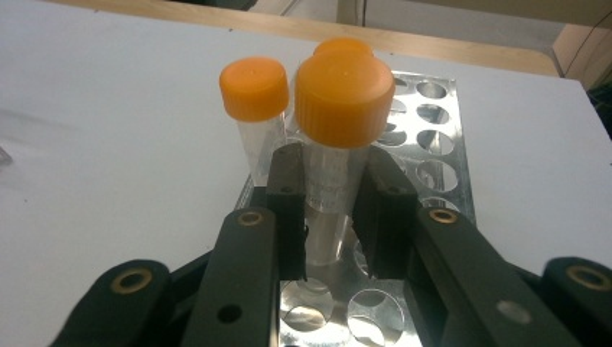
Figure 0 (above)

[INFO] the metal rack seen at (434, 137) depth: 16.4 cm.
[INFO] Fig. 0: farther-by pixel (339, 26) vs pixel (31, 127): 17.6 cm.
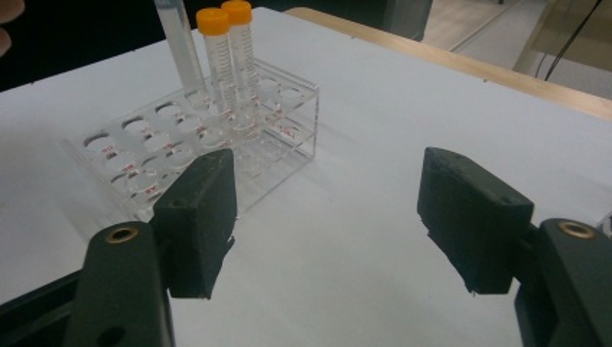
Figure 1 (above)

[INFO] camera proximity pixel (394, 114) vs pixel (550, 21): Pixel (394, 114).
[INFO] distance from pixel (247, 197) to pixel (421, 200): 17.2 cm.
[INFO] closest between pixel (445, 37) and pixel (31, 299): Pixel (31, 299).
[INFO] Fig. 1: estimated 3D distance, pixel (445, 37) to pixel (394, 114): 225.6 cm.
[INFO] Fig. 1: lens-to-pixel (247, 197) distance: 25.1 cm.
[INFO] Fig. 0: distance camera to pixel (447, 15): 201.7 cm.
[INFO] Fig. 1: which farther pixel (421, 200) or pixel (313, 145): Pixel (313, 145).
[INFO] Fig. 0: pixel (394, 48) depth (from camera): 40.8 cm.
